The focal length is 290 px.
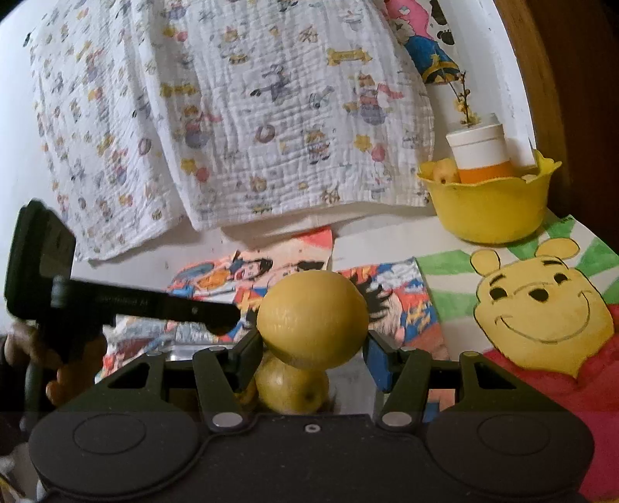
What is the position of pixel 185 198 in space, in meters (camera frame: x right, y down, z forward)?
(-0.231, -0.123, 0.475)

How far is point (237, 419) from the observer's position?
0.184 ft

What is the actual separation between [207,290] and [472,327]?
43.5 centimetres

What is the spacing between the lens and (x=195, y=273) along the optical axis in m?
0.58

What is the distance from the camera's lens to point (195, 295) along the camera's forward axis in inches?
19.54

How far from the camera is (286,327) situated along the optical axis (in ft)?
0.39

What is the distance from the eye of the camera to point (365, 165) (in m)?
0.44

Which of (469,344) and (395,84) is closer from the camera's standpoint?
(469,344)

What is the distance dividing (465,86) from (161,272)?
77.0cm

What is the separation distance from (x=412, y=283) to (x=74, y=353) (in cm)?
33.1

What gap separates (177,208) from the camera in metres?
0.54

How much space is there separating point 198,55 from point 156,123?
0.15 metres

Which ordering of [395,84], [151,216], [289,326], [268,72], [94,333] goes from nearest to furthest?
[289,326] → [94,333] → [395,84] → [268,72] → [151,216]

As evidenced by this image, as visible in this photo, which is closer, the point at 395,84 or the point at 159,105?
the point at 395,84

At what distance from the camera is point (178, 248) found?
61.4 centimetres

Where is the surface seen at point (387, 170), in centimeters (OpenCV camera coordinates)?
(11.8, -15.5, 43.8)

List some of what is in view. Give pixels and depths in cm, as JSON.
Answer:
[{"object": "large yellow lemon", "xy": [313, 323], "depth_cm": 11.7}, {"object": "Pooh drawing", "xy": [541, 310], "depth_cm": 20.8}]

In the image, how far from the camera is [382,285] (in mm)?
344
